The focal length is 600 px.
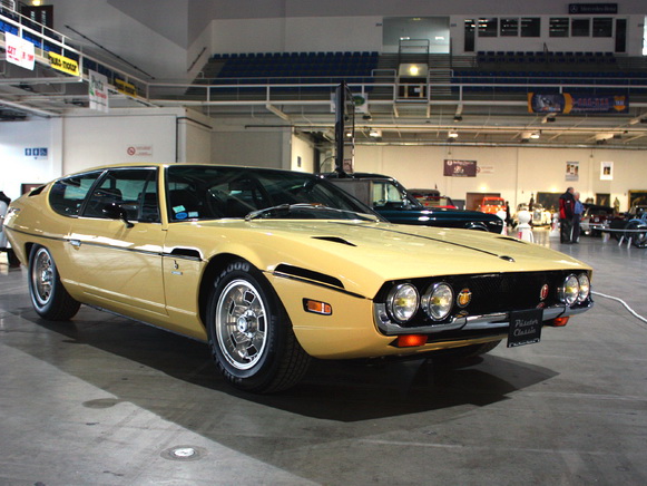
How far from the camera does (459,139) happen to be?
3184cm

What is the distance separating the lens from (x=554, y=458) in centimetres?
232

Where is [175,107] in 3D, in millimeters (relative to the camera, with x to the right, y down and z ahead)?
(-5167, -4719, 20746)

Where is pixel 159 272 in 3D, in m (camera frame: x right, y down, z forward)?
(-0.92, 0.17, 3.35)

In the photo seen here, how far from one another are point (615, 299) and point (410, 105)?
15523 mm

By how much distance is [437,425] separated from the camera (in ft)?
8.66

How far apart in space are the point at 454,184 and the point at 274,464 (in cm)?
3162

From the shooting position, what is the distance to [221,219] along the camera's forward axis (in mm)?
3440

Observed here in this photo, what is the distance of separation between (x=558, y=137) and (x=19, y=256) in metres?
30.0

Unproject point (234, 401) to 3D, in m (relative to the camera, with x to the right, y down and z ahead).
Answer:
(-0.43, 0.76, 2.87)

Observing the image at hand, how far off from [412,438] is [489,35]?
2891 cm

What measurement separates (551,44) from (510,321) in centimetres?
2872

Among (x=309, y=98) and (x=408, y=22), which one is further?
(x=408, y=22)

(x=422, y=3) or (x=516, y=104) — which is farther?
(x=422, y=3)

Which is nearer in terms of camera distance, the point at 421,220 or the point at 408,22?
the point at 421,220

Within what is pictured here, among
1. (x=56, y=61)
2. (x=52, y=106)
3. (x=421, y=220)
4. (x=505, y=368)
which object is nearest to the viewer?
(x=505, y=368)

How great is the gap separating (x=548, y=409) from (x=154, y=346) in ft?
8.12

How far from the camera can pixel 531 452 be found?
2376 mm

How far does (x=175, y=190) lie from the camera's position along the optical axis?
3.57 metres

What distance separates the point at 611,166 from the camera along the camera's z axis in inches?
1240

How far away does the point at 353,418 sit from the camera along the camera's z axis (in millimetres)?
2687

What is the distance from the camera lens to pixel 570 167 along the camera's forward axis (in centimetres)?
3200

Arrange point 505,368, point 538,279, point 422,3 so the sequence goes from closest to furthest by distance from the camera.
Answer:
point 538,279
point 505,368
point 422,3
